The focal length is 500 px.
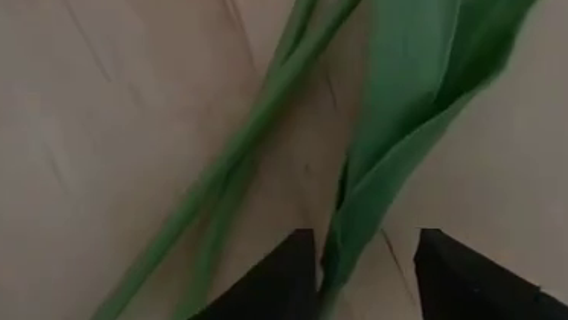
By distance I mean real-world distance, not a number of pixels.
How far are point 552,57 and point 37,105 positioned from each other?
11.7 centimetres

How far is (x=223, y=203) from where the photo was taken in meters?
0.11

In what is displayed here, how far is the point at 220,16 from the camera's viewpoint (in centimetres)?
11.2

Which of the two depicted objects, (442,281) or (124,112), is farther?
(124,112)

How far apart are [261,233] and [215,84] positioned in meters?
0.04

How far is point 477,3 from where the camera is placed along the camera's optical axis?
0.328 ft

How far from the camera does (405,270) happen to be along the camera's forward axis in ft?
0.37

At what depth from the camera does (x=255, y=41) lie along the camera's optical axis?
0.367 ft

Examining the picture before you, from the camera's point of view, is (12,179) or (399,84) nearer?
(399,84)

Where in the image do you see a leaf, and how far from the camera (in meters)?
(419, 55), 0.093 meters

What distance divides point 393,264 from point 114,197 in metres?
0.07

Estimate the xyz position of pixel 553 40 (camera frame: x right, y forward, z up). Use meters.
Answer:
(0.063, 0.110, 0.028)

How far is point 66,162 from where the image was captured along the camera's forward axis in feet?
0.37

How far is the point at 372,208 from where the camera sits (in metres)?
0.10

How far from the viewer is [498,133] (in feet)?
0.37

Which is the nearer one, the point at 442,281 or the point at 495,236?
the point at 442,281

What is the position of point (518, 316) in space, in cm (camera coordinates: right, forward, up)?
(3.2, 6.4, -2.1)

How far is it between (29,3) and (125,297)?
2.69 inches
